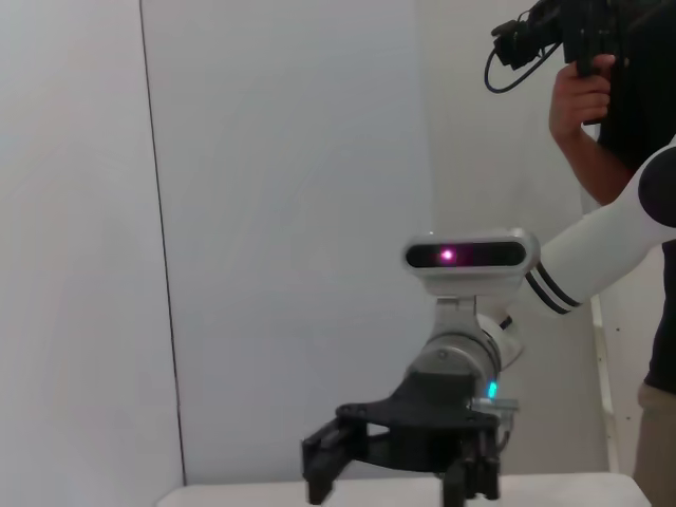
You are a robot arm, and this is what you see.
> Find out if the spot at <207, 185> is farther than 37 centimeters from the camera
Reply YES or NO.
YES
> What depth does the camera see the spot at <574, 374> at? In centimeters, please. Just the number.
164
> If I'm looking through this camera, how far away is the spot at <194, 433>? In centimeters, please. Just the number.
90
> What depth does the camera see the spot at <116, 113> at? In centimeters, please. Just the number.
84
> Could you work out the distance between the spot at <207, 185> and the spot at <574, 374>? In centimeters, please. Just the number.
114
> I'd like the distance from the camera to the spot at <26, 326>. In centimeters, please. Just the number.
64
